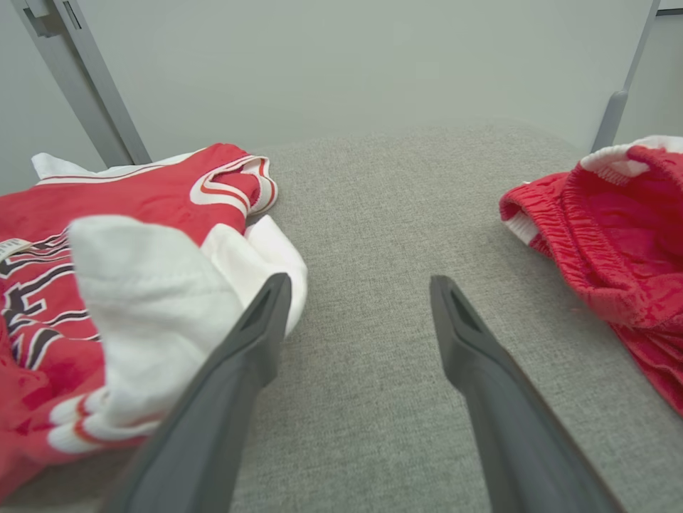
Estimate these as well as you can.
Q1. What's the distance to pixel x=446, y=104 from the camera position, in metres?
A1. It's about 0.648 metres away.

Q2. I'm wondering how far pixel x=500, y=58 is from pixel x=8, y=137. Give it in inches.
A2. approx 32.9 inches

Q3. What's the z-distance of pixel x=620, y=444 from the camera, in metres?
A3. Around 0.123 metres.

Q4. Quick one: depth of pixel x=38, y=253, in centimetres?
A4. Maybe 21.0 centimetres.

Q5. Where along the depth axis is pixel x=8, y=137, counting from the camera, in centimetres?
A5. Pixel x=8, y=137 sits about 54.4 centimetres away.

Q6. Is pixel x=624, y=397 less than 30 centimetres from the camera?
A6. yes

